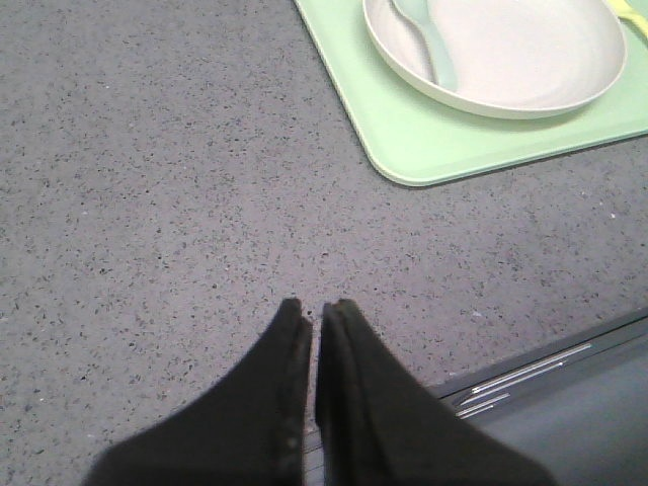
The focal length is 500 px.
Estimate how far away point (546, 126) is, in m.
0.40
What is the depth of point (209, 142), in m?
0.36
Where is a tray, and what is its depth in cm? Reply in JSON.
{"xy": [421, 142], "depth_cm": 37.7}
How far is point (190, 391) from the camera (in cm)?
27.0
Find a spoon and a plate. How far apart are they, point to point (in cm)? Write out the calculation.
Spoon: pixel (430, 32), depth ~ 43.2 cm
Plate: pixel (530, 58), depth ~ 43.6 cm
Difference across the image ~ 9.0 cm
Depth difference = 43.6 - 43.2 = 0.4 cm
Straight-line distance = sqrt(difference across the image**2 + depth difference**2) = sqrt(9.0**2 + 0.4**2) = 9.0 cm
